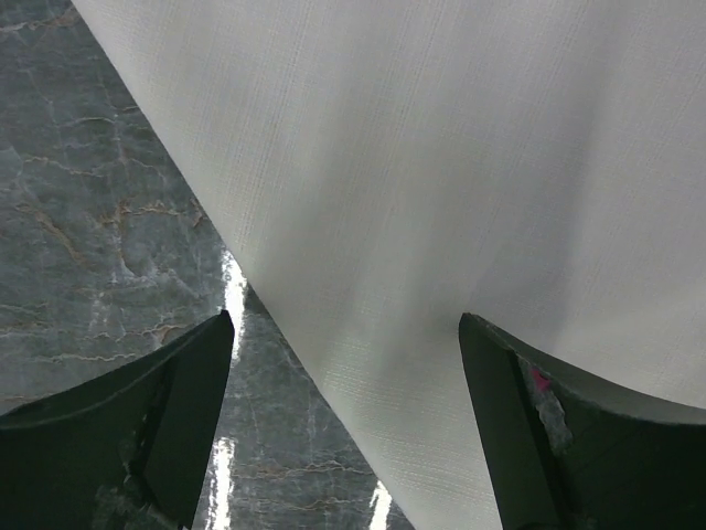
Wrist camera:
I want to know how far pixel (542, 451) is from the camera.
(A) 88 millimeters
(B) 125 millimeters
(A)
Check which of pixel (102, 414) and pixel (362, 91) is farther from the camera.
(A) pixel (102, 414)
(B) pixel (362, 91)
(B)
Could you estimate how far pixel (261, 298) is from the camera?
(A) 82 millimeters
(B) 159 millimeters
(B)
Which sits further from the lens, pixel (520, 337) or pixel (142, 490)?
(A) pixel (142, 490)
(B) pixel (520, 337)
(B)
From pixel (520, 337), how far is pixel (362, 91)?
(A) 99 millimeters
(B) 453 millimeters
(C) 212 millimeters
(A)
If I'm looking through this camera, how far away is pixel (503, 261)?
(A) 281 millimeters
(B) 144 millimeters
(B)
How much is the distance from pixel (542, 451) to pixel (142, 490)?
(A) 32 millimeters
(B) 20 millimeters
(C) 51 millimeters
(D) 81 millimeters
(D)
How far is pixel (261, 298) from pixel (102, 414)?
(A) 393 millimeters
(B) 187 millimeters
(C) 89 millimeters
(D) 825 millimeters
(C)
